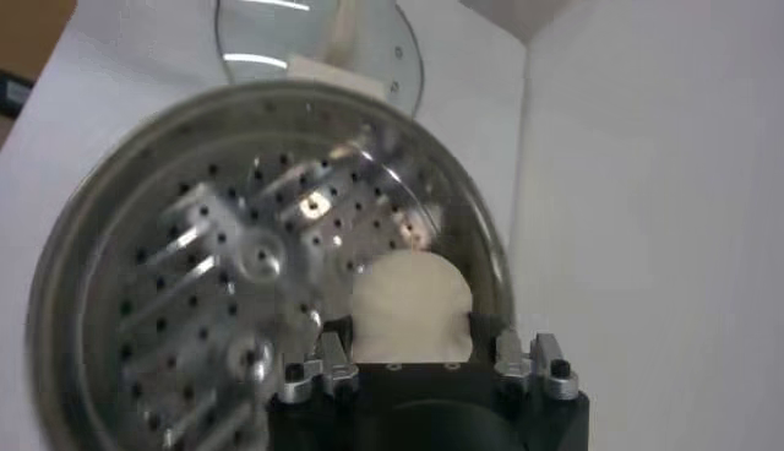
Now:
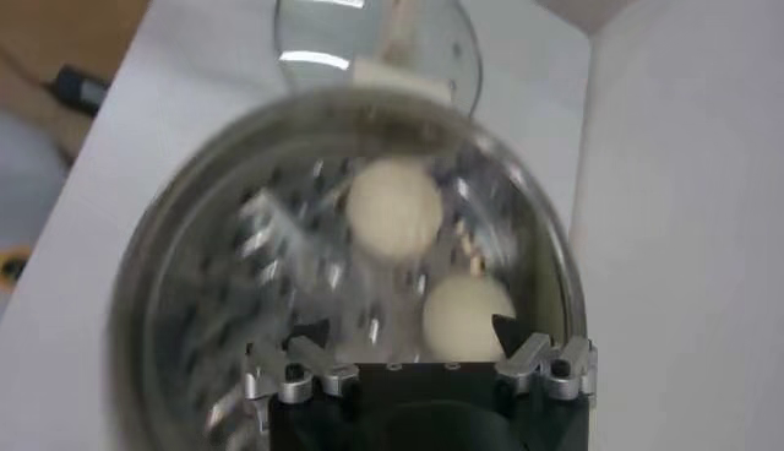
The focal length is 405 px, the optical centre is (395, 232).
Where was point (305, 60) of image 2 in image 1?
[248, 60]
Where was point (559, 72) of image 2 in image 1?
[496, 77]
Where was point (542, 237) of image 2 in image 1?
[473, 223]
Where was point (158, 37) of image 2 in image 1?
[89, 33]
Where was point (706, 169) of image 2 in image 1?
[625, 164]
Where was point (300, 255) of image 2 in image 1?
[240, 246]
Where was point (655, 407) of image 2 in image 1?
[588, 384]
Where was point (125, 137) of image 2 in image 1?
[53, 135]
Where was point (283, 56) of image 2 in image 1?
[226, 57]
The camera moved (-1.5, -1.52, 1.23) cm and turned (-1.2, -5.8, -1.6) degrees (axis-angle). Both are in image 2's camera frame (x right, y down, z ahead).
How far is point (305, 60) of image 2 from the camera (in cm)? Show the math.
Match in image 1: (248, 60)
Lens distortion: small
Without the rotation = (248, 60) rotated by (1.2, 5.8, 1.6) degrees = (297, 52)
Parallax in x = 297 - 305 = -8 px, too small to triangulate
Depth ≈ 48.3 cm
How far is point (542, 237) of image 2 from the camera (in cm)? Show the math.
Match in image 1: (473, 223)
Lens distortion: small
Without the rotation = (473, 223) rotated by (1.2, 5.8, 1.6) degrees = (517, 217)
Parallax in x = 517 - 542 = -25 px
Pixels from centre = 517 - 395 = 122 px
Depth = (focal length · move right - pixels from centre · move ahead) / parallax = (405 · (-1.5) - 122 · 1.23) / (-25) = (-607.5 - 150.06) / (-25) = -757.56 / (-25) = 30.3 cm
